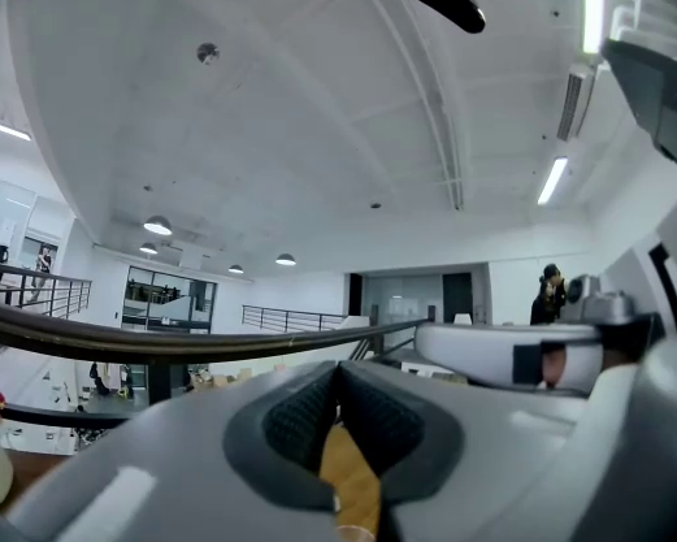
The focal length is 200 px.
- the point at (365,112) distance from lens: 201 centimeters
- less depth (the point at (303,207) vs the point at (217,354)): The point at (217,354)
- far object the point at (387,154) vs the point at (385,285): The point at (385,285)
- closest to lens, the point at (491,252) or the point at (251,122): The point at (251,122)
